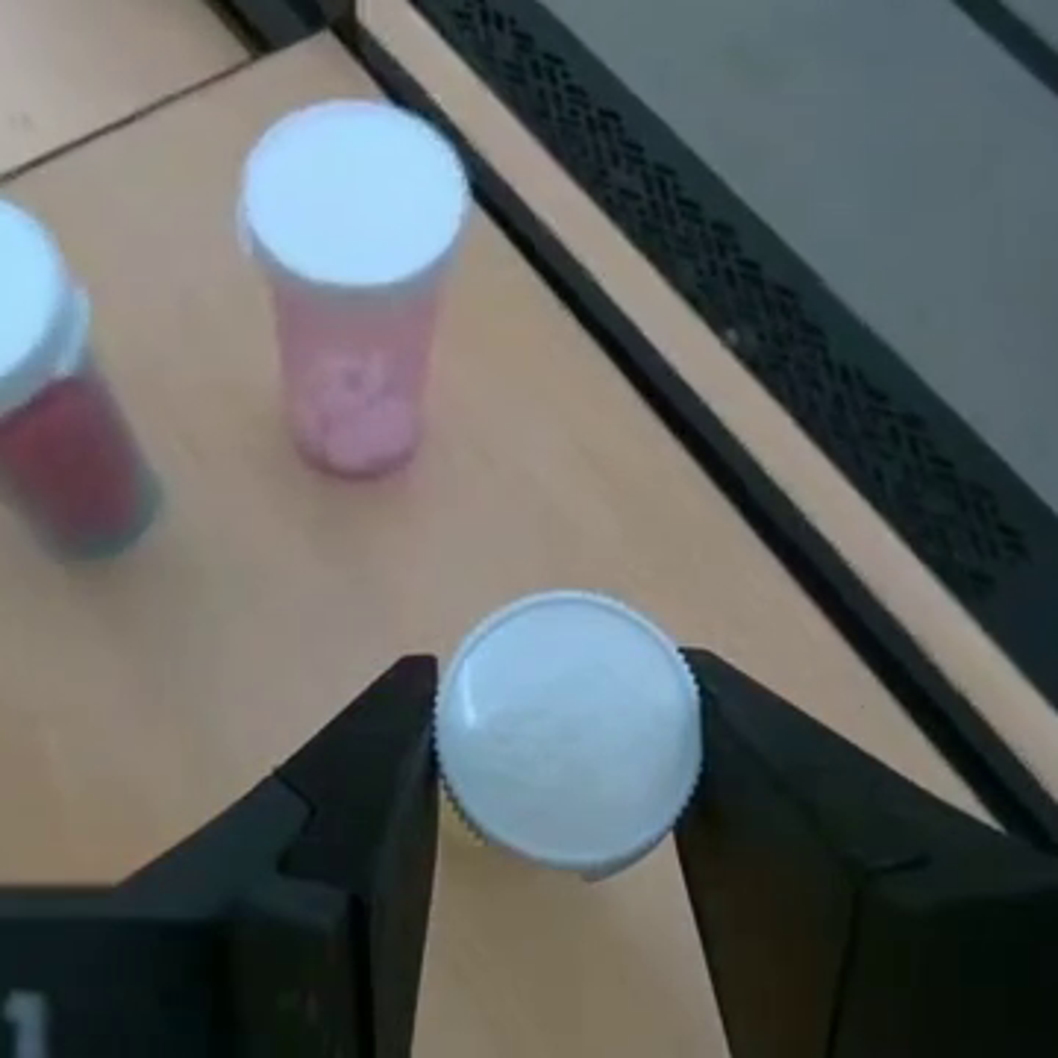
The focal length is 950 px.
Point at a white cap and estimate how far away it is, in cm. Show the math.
Location: (568, 709)
Edge pixels: (448, 668), (692, 790)
Span in pixels = √((692 − 448)² + (790 − 668)²) = 273 px
True span ≈ 2.5 cm
Distance = focal length × true span ÷ span in pixels = 950 × 2.5 ÷ 273 = 8.7 cm
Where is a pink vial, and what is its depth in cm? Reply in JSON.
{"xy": [354, 195], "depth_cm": 11.0}
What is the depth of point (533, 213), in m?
0.189
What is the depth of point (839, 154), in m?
1.316
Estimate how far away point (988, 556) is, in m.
0.520
